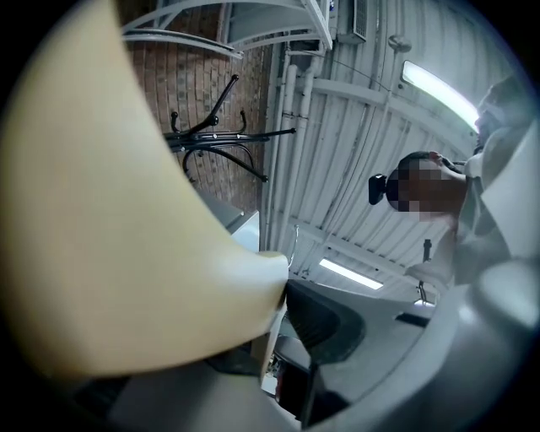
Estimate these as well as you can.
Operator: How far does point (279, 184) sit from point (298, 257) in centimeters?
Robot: 196 centimetres
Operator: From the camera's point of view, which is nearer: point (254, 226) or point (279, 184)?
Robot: point (254, 226)
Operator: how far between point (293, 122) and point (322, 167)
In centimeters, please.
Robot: 71 centimetres
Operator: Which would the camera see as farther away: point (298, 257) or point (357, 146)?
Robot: point (298, 257)
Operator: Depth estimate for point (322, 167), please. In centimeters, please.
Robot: 157 centimetres
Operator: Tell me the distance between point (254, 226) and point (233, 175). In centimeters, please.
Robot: 82 centimetres
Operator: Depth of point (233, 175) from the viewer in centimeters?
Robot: 117 centimetres
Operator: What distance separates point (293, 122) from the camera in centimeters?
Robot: 112 centimetres
